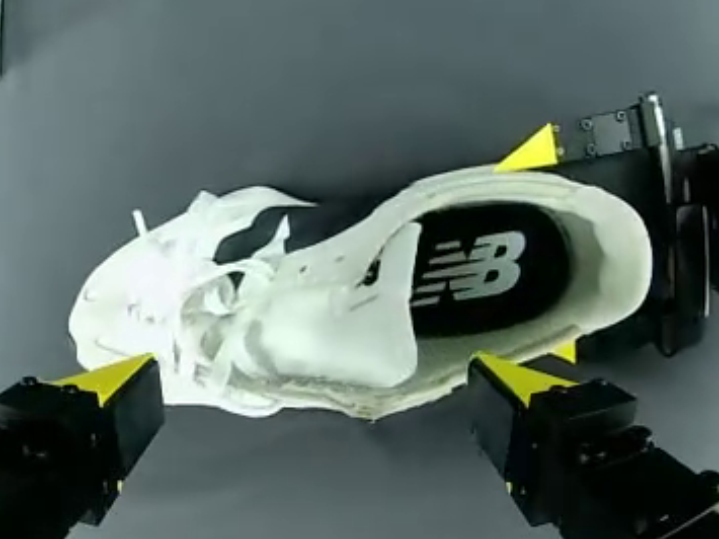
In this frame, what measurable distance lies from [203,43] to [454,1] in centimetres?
15.9

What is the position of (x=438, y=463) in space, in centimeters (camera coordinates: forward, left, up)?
(25.7, -5.3, -12.7)

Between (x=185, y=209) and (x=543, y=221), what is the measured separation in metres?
0.202

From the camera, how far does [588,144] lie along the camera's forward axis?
184 millimetres

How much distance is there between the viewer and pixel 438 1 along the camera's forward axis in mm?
216

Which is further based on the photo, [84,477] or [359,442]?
[359,442]

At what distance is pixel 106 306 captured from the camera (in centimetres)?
19.1

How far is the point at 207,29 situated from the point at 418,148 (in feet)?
0.499

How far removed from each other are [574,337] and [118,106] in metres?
0.289

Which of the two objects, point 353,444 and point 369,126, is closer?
point 369,126

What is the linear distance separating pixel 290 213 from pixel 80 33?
0.214 meters

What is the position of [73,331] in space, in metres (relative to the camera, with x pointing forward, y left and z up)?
(0.200, 0.157, -0.041)

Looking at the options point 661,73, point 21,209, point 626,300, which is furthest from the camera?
point 21,209

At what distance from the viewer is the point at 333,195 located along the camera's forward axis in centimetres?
23.7

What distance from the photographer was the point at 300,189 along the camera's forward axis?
0.237 metres

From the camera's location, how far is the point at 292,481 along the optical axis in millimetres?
265

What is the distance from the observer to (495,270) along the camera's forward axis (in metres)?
0.201

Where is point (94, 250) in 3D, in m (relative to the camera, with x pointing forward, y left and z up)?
(0.250, 0.178, 0.007)

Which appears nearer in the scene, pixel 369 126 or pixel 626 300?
pixel 626 300

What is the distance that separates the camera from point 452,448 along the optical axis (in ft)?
0.837

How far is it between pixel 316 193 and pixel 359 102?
57mm

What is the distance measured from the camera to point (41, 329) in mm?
262

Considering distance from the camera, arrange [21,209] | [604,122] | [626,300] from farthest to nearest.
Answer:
[21,209] > [604,122] > [626,300]
